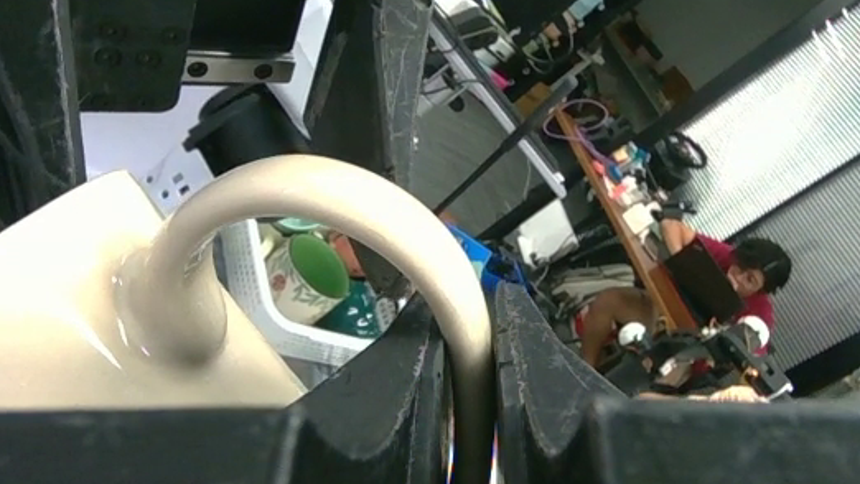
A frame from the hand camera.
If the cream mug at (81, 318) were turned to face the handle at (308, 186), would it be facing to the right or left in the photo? Right
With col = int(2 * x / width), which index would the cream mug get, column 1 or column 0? Column 0
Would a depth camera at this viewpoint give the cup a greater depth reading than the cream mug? Yes
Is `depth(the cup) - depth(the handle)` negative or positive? Positive
